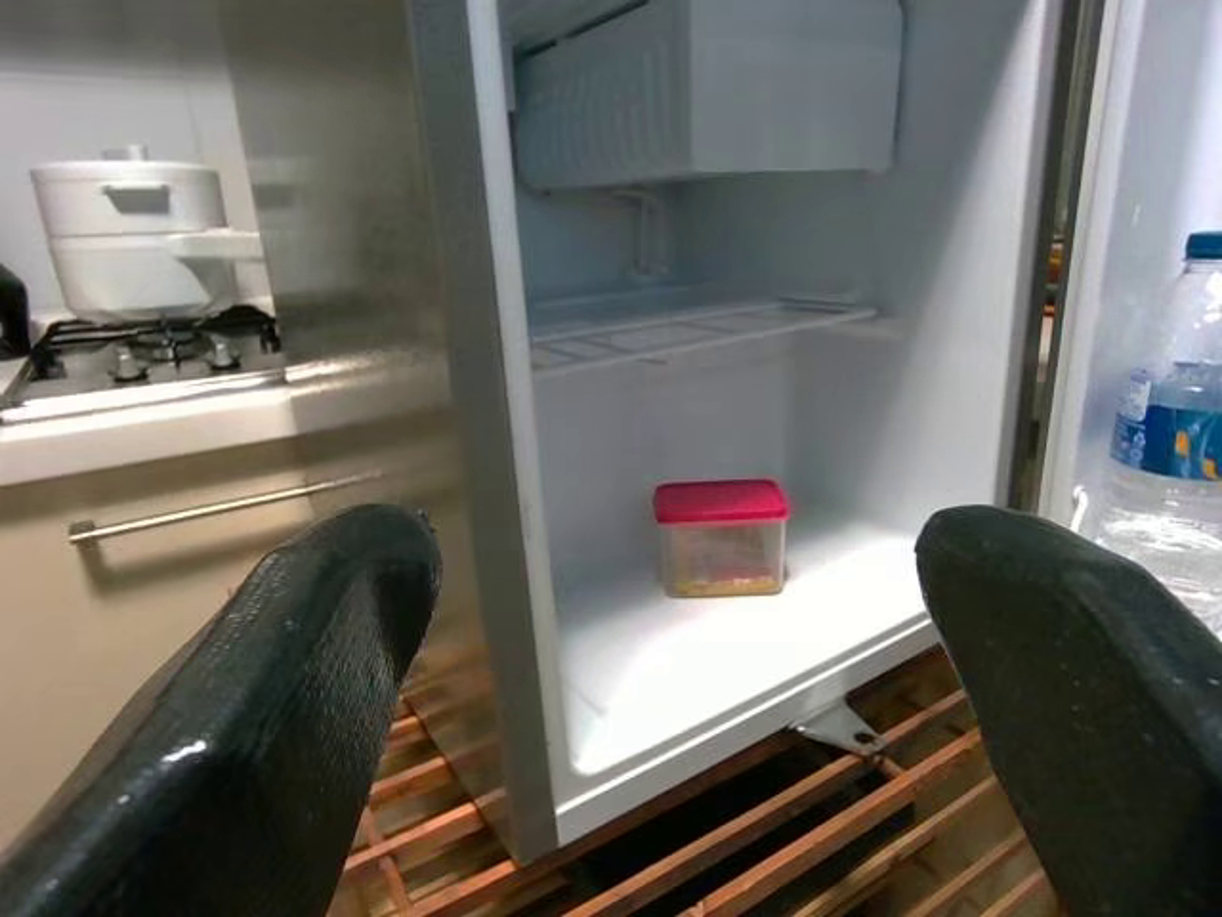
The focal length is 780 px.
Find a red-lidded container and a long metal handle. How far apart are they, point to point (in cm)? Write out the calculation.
Red-lidded container: at (722, 526), depth ≈ 52.8 cm
Long metal handle: at (83, 533), depth ≈ 62.4 cm
Offset across the image ≈ 50.5 cm
Depth offset = 62.4 - 52.8 = 9.6 cm
Distance = sqrt(offset across the image^2 + depth offset^2) = sqrt(50.5^2 + 9.6^2) = 51.4 cm
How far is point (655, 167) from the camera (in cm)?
48.2
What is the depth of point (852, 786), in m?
0.445
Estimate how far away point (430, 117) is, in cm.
27.2
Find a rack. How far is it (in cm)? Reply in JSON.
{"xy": [583, 333], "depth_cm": 55.0}
